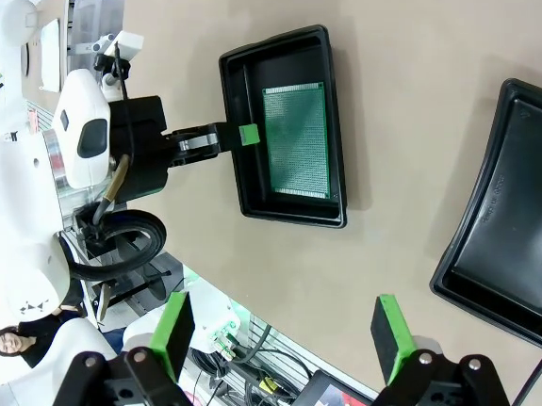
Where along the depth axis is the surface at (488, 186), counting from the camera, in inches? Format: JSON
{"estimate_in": 9.4}
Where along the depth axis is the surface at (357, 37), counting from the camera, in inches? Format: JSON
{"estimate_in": 10.8}
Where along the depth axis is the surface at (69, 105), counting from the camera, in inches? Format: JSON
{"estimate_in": 8.3}
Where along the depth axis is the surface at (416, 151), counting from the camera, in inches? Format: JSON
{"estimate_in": 10.8}
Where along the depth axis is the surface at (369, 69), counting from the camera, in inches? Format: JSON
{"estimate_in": 11.0}
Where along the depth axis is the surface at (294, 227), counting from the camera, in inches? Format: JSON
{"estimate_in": 15.4}
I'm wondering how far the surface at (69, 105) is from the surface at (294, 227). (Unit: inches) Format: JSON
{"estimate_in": 10.7}
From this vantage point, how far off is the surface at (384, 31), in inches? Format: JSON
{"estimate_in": 10.2}
